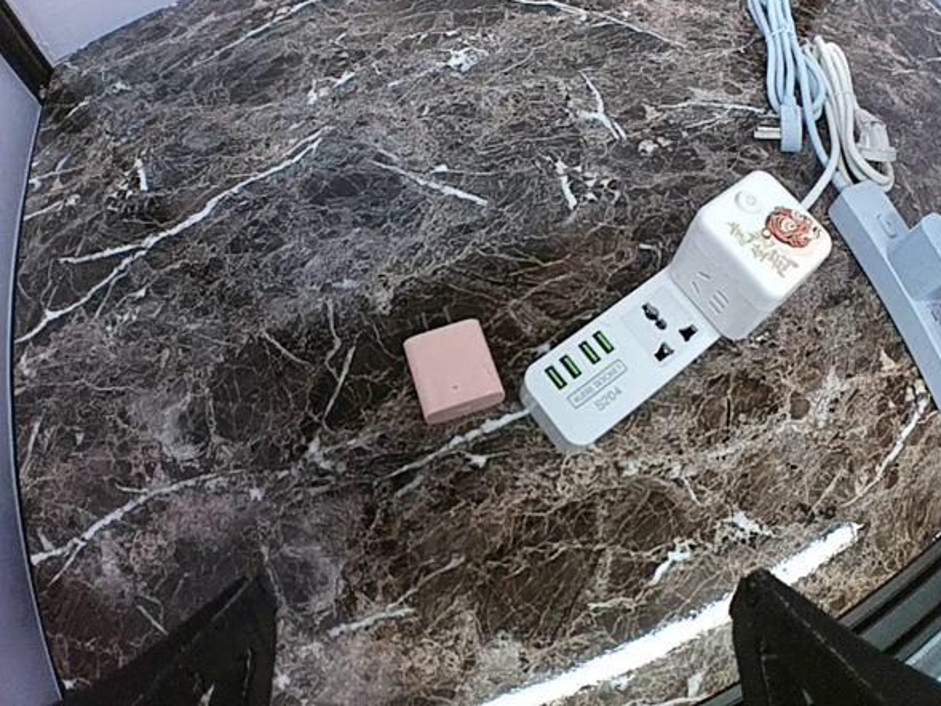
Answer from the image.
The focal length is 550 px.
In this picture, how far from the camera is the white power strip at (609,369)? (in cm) 27.0
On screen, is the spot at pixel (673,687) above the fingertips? No
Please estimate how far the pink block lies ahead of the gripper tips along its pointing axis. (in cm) 17.5
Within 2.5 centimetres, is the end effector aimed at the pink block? No
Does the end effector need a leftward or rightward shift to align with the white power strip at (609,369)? right
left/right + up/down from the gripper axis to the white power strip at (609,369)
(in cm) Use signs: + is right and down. [5.2, 4.3]
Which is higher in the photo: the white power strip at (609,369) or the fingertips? The white power strip at (609,369)
